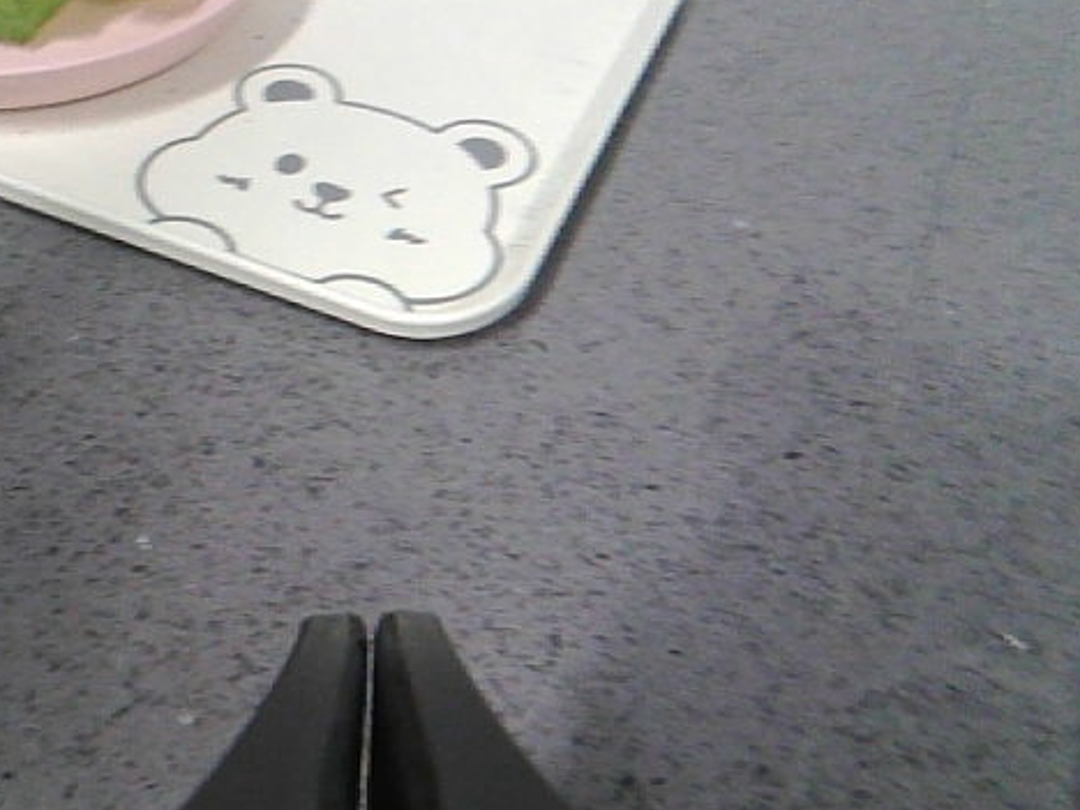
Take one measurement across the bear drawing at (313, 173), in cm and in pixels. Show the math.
Actual size ≈ 10.2 cm
Opposite edges: (187, 136), (493, 228)
Size in pixels = √((493 − 187)² + (228 − 136)²) = 320 px
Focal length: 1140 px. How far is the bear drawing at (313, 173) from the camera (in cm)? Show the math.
Depth = focal length × actual size ÷ size in pixels = 1140 × 10.2 ÷ 320 = 36.3 cm
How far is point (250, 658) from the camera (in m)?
0.245
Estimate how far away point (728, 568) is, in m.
0.266
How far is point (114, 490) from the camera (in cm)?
27.2
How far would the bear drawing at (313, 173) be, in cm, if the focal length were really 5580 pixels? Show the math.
Depth = focal length × actual size ÷ size in pixels = 5580 × 10.2 ÷ 320 = 177.9 cm
